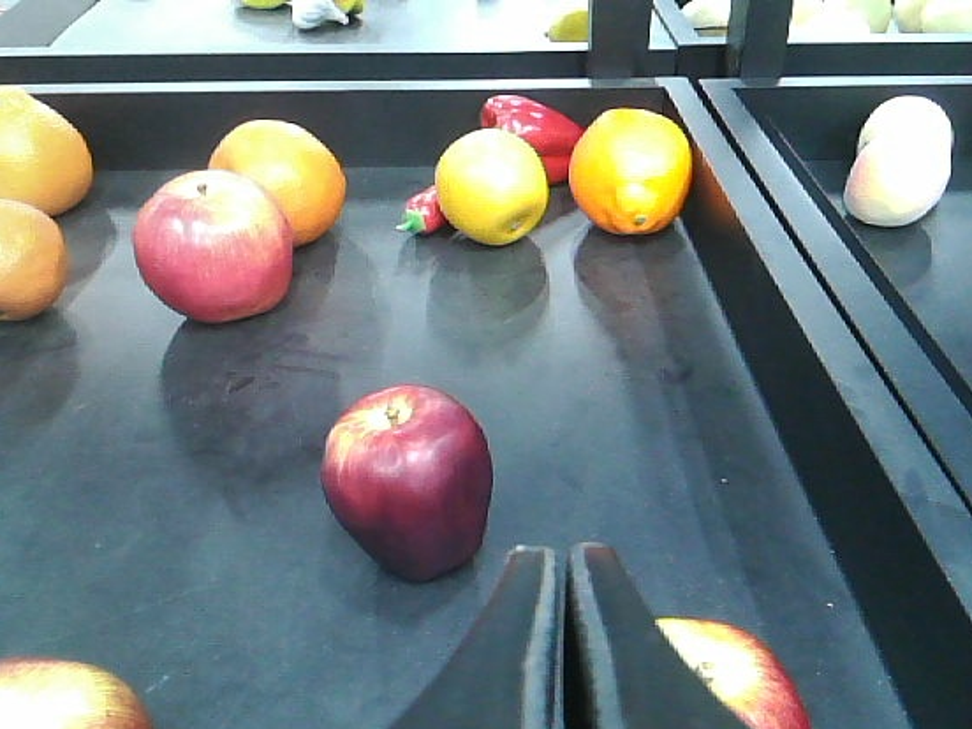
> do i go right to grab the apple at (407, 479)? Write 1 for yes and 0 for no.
0
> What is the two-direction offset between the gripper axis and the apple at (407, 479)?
left 60 millimeters; down 90 millimeters
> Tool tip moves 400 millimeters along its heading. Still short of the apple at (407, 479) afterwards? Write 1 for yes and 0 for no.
0
